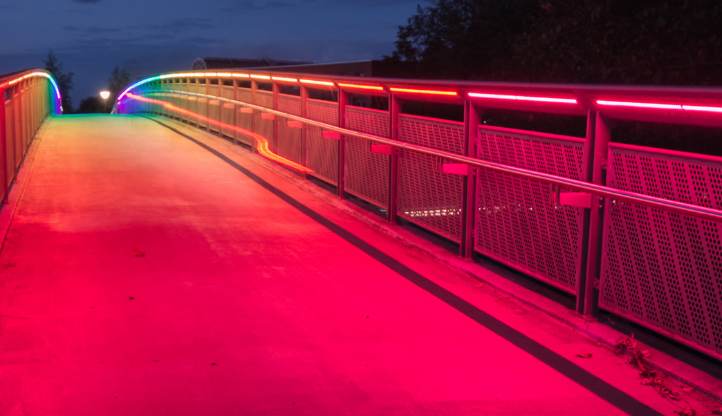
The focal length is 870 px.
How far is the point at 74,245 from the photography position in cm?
701

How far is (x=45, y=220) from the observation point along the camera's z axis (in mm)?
8057

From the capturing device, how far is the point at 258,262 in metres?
6.65

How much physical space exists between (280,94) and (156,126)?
31.7 ft

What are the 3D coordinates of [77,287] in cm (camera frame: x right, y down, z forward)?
(-193, 54, 574)

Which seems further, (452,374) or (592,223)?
(592,223)

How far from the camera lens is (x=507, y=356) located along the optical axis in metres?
4.74

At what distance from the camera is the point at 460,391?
4.20 m

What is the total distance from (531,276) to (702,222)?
6.01ft

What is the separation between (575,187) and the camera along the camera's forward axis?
5.22 m

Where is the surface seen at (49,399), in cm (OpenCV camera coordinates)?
(-142, 87, 382)

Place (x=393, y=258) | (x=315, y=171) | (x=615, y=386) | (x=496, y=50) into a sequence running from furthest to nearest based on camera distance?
(x=496, y=50) > (x=315, y=171) > (x=393, y=258) > (x=615, y=386)

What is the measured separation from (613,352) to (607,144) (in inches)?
45.8

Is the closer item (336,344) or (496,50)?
(336,344)

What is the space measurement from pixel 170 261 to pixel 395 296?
1.85 meters

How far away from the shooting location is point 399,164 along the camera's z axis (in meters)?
8.29

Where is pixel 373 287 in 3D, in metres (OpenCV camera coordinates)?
(0.08, 0.55, 6.10)

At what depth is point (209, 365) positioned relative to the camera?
14.3 ft

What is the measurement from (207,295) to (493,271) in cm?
220

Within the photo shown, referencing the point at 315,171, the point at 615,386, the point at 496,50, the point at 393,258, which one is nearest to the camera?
the point at 615,386

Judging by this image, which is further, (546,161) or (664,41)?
(664,41)

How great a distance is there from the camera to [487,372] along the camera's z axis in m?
4.48

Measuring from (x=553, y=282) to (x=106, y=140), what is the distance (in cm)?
1273
